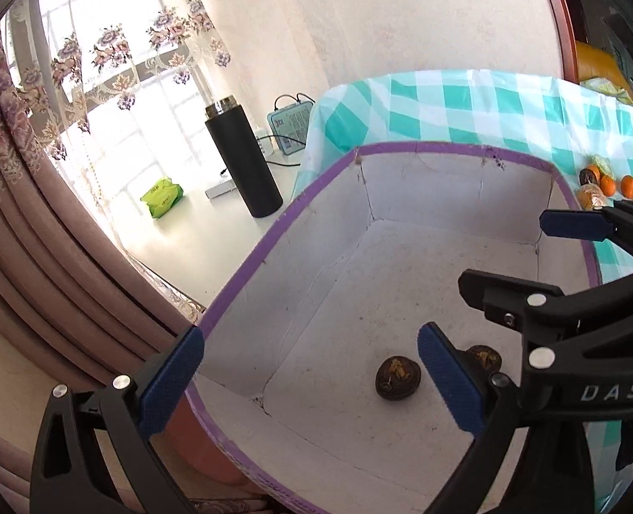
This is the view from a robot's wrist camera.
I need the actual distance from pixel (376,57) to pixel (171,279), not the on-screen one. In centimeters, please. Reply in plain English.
I get 96.5 centimeters.
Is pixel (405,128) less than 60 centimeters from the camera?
yep
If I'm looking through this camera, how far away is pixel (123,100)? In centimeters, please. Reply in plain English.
The camera is 55.4 centimeters from pixel (123,100).
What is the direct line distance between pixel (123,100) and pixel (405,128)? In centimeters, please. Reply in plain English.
Best guess: 85.2 centimeters.
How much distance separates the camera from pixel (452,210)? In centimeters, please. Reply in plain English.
Close to 29.5 centimeters.
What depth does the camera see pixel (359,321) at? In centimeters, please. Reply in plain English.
Estimated at 27.2 centimeters.
